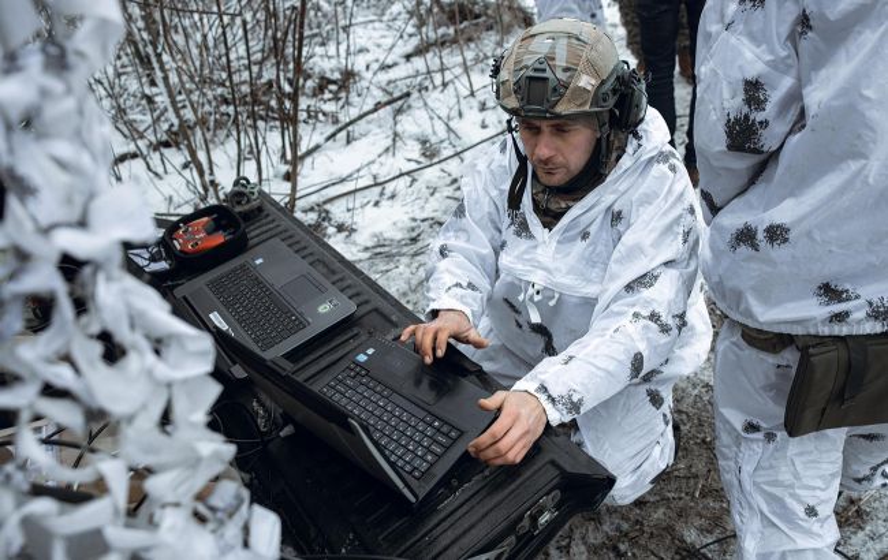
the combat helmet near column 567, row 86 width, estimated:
24 cm.
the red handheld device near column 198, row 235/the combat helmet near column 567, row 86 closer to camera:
The combat helmet.
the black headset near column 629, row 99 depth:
165 cm.
